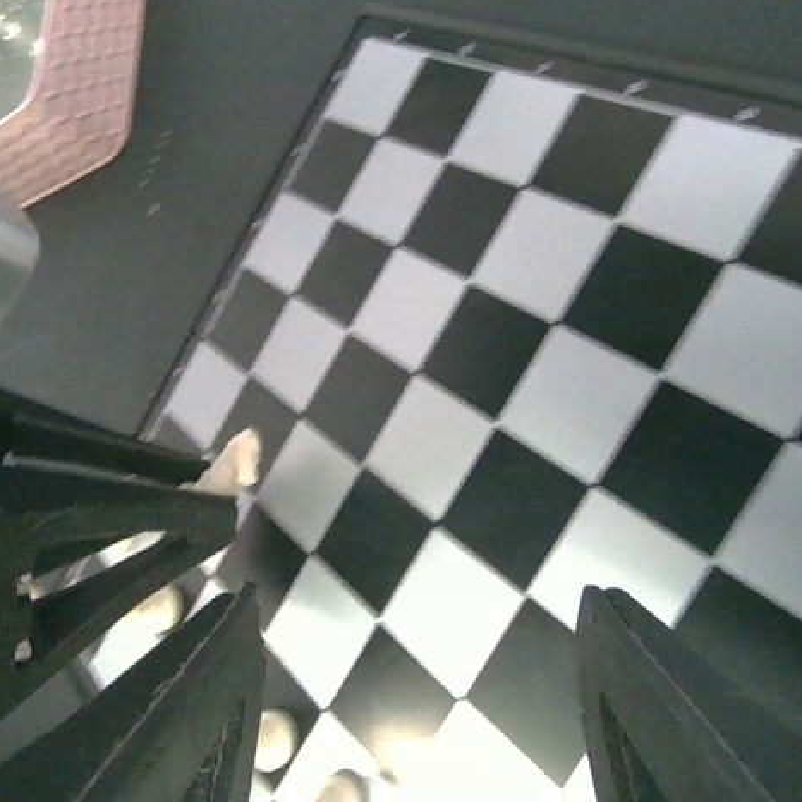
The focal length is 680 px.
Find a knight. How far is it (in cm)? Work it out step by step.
Pixel: (232, 462)
Edge pixels: (219, 454), (253, 483)
Apparent size = sqrt((253 - 219)**2 + (483 - 454)**2) = 45 px
Physical size ~ 1.5 cm
Depth = focal length * physical size / apparent size = 680 * 1.5 / 45 = 22.7 cm
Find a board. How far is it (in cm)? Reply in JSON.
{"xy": [596, 339], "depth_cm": 17.4}
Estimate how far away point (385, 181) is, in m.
0.226
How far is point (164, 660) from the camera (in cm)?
6.9
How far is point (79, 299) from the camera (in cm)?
34.6
